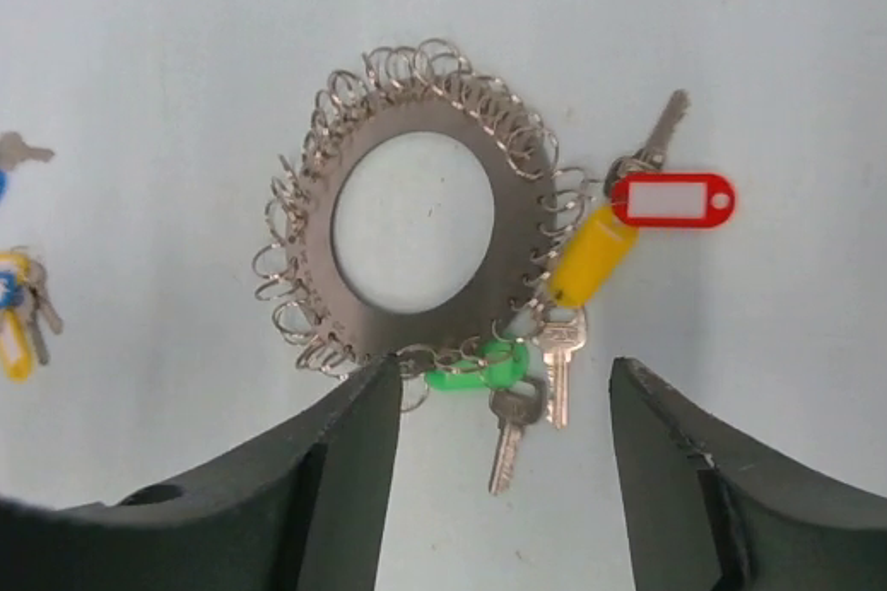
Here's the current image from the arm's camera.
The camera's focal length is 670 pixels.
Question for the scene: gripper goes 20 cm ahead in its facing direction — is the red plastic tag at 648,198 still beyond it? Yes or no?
no
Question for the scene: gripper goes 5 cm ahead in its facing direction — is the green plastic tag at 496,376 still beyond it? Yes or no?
yes
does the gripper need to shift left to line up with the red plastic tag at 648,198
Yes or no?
no
